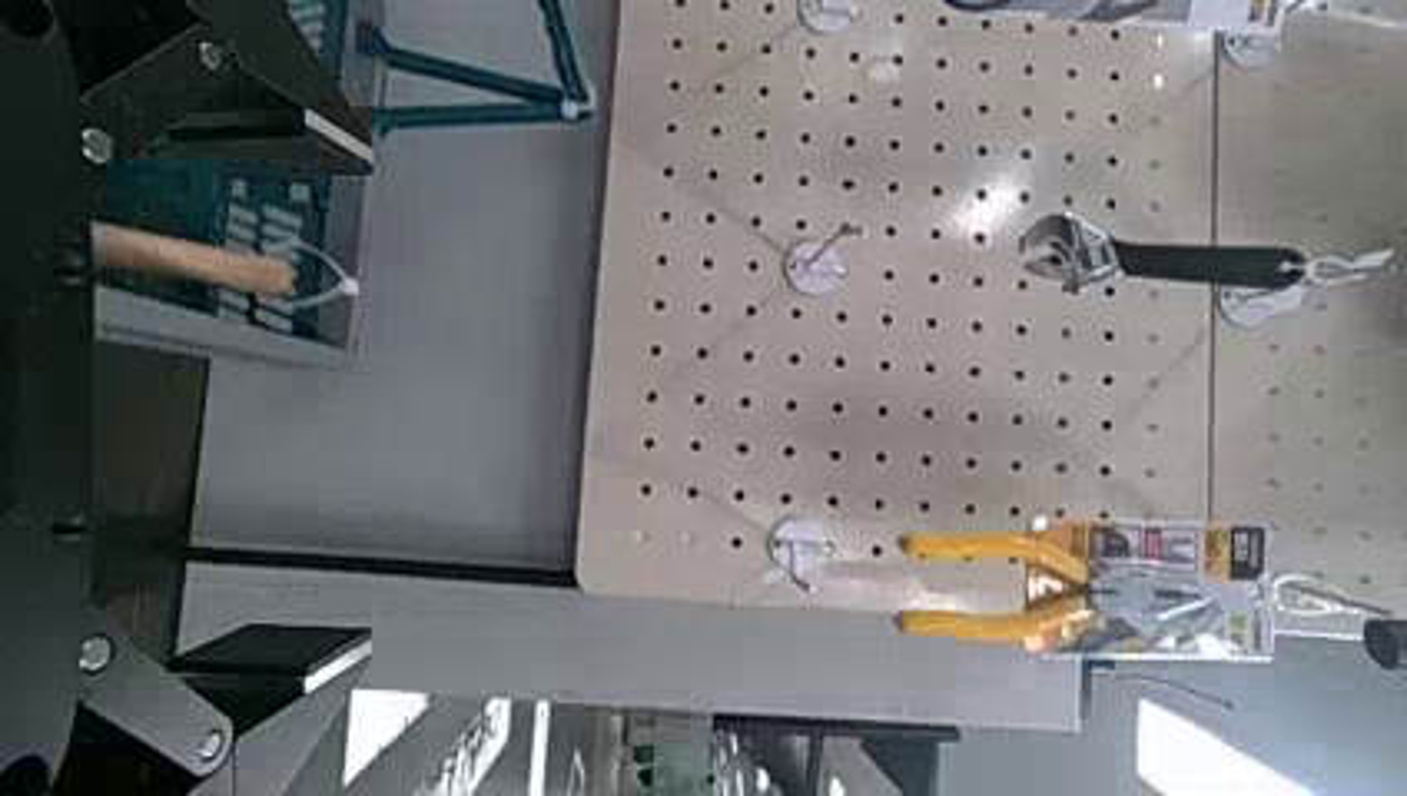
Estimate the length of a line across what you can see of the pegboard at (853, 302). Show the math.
Real size: about 39.5 cm
Edges: (598, 290), (1208, 321)
Size in the image = sqrt((1208 - 598)^2 + (321 - 290)^2) = 611 px
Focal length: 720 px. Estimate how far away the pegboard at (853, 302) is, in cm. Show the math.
Distance = focal length * real size / size in the image = 720 * 39.5 / 611 = 46.5 cm
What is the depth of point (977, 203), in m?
0.46
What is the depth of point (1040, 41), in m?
0.47
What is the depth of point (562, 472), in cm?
47.4
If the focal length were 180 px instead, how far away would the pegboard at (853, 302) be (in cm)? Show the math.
Distance = focal length * real size / size in the image = 180 * 39.5 / 611 = 11.6 cm
